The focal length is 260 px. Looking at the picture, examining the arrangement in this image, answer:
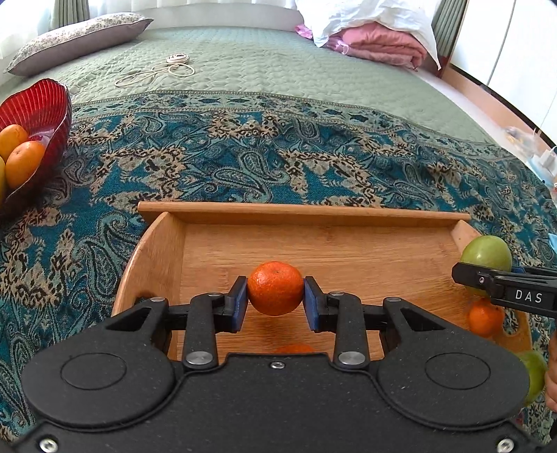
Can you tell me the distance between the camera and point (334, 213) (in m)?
0.233

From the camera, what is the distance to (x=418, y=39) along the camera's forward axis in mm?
911

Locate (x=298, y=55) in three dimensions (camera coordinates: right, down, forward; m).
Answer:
(0.073, -0.562, 0.765)

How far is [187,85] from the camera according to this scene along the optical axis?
444 mm

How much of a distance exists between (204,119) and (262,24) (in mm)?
1234

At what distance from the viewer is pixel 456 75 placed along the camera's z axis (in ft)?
3.623

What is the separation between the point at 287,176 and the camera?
11.64 inches

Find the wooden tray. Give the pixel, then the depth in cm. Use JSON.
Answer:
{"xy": [303, 213], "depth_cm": 22.7}

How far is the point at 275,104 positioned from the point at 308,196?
22.7 cm

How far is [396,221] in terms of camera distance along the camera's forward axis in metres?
0.249

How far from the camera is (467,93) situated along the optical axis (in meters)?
1.051

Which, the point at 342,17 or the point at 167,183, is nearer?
the point at 167,183

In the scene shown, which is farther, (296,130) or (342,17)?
(342,17)

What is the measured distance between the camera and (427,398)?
0.040 meters

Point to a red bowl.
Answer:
(38, 108)

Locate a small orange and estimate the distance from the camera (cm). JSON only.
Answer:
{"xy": [275, 288], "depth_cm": 13.5}

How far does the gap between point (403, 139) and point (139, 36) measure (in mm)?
1262

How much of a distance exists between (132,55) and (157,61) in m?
0.185

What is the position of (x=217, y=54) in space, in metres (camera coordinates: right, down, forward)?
(-0.178, -0.491, 0.651)

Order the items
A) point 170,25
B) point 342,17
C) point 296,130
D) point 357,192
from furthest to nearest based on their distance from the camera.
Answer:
point 170,25
point 342,17
point 296,130
point 357,192
